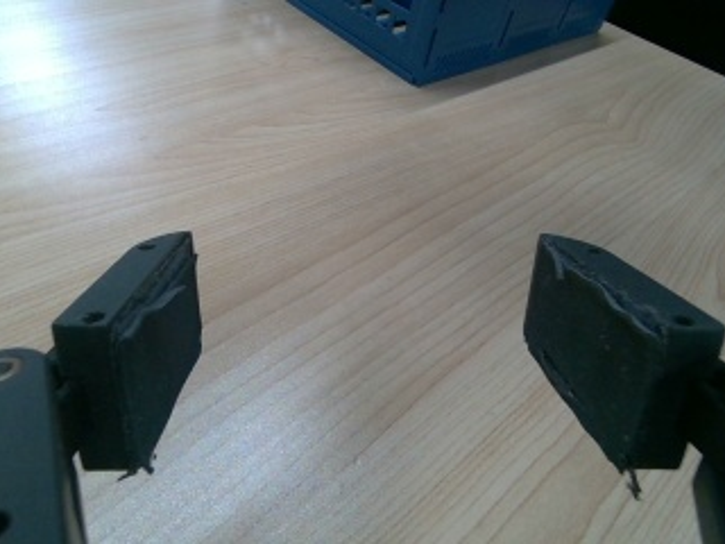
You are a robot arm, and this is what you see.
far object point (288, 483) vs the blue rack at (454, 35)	The blue rack at (454, 35)
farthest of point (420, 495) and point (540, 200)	Point (540, 200)
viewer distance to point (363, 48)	363 millimetres
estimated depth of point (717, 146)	359 millimetres
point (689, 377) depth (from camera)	75 millimetres
